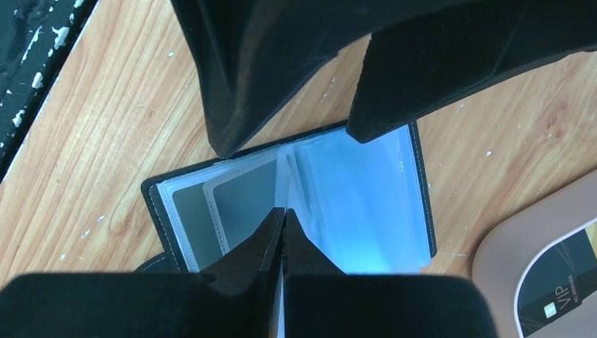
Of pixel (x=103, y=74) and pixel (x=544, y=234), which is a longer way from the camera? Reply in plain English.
My answer is pixel (x=544, y=234).

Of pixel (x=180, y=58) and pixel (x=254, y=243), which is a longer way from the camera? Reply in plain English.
My answer is pixel (x=180, y=58).

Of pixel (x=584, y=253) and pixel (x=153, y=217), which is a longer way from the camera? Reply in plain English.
My answer is pixel (x=584, y=253).

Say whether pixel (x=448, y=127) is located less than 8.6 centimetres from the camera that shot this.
No

